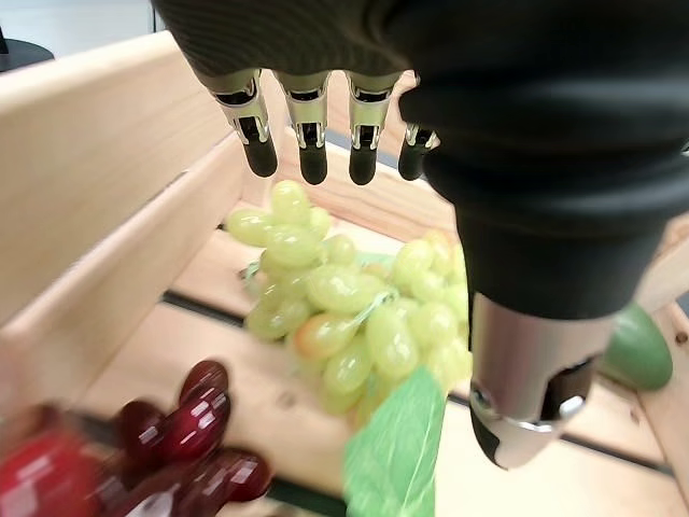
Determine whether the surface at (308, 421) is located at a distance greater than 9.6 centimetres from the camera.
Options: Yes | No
Yes
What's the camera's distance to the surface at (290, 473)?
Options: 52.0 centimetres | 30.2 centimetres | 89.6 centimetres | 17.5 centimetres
17.5 centimetres
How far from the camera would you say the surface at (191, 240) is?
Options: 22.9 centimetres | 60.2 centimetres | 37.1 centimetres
22.9 centimetres
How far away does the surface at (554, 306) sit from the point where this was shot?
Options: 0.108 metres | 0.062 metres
0.062 metres
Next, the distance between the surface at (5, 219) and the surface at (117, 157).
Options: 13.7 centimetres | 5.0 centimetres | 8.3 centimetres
5.0 centimetres
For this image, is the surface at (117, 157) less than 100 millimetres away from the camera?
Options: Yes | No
No
